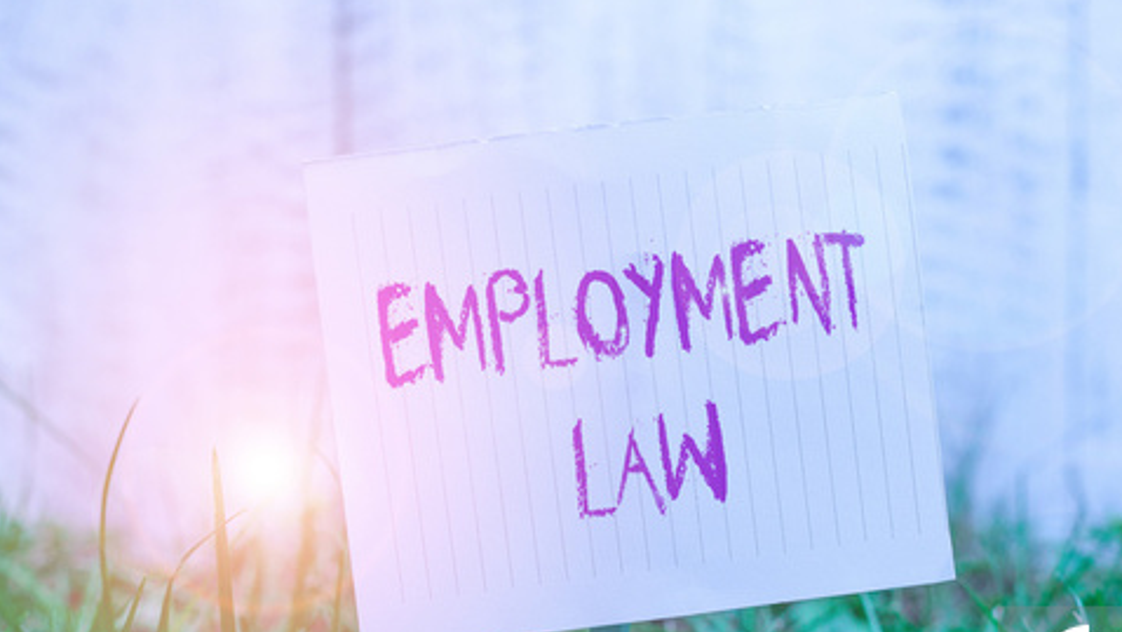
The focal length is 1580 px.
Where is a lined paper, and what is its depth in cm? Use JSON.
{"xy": [627, 374], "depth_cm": 38.8}
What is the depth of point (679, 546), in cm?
38.9
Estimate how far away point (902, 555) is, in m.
0.392
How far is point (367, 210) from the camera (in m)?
0.384
